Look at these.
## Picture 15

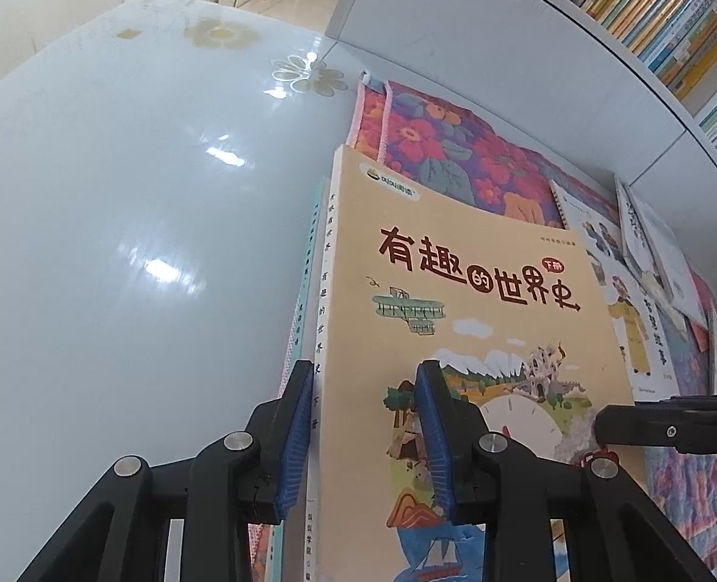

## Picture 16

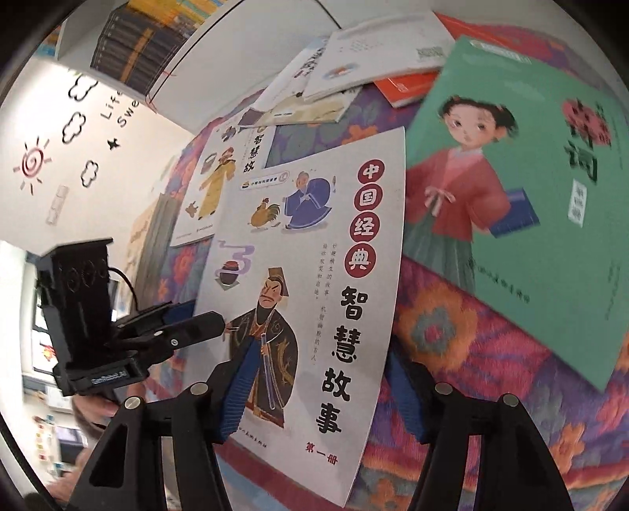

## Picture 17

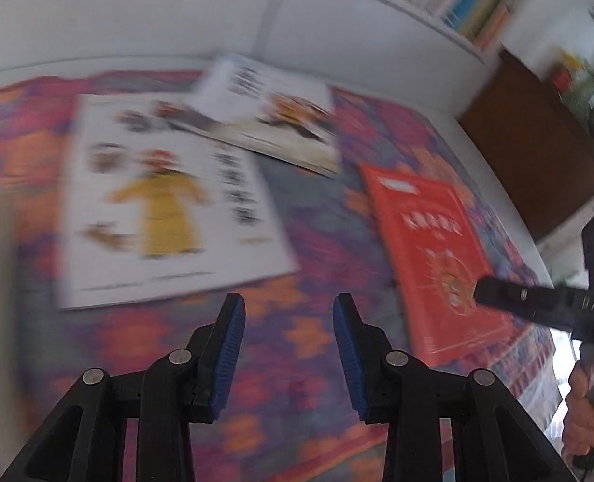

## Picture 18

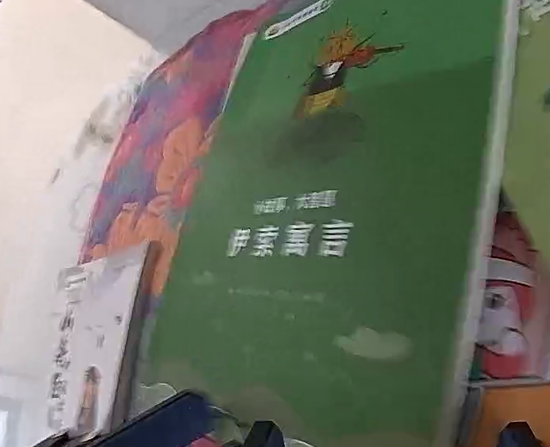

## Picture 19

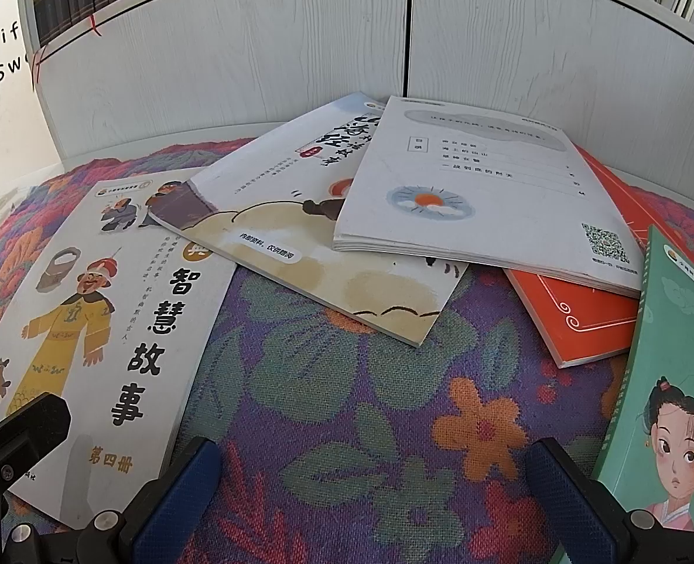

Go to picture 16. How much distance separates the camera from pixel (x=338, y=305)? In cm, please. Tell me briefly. Close to 12.8 cm.
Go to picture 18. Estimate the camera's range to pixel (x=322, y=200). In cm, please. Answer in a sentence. That's 17.3 cm.
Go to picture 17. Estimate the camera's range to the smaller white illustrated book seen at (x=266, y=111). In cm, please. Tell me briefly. 31.2 cm or so.
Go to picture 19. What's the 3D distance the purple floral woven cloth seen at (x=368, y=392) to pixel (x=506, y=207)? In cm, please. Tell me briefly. Straight line: 11.8 cm.
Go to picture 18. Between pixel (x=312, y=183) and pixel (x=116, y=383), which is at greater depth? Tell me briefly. Farther: pixel (x=116, y=383)
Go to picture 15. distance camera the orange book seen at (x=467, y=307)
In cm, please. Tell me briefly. Roughly 15.5 cm.
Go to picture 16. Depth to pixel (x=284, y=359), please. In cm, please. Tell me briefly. About 14.0 cm.
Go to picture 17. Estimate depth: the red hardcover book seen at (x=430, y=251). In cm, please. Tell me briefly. 29.3 cm or so.
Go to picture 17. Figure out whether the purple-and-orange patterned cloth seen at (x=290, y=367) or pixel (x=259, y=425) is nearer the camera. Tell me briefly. Looks like pixel (x=259, y=425).
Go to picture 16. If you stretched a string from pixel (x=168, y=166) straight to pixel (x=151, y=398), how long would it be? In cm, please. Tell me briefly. Straight line: 63.3 cm.
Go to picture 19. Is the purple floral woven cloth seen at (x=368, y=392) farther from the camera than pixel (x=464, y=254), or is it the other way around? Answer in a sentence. It would be pixel (x=464, y=254).
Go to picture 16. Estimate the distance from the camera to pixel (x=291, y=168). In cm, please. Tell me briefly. 18.6 cm from the camera.
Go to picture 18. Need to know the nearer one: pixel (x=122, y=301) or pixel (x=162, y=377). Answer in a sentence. Pixel (x=162, y=377) is nearer.
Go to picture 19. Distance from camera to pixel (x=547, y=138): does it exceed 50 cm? no
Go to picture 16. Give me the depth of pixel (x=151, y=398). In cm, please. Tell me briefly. 25.0 cm.
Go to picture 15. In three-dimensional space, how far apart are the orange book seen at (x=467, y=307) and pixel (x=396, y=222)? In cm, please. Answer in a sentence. My estimate is 4.9 cm.
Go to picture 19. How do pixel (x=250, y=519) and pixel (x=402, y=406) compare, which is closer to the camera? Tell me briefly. Should be pixel (x=250, y=519).
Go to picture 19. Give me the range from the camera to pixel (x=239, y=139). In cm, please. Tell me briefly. Maybe 30.1 cm.
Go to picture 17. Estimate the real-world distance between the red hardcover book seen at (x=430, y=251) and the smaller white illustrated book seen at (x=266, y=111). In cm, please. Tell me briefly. Around 23.7 cm.
